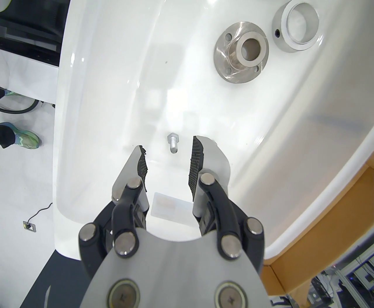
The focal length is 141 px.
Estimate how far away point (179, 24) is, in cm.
13.0
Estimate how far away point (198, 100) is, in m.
0.162
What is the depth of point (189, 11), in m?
0.125
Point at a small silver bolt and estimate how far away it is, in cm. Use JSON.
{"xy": [172, 143], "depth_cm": 16.9}
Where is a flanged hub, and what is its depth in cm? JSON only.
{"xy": [241, 56], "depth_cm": 12.4}
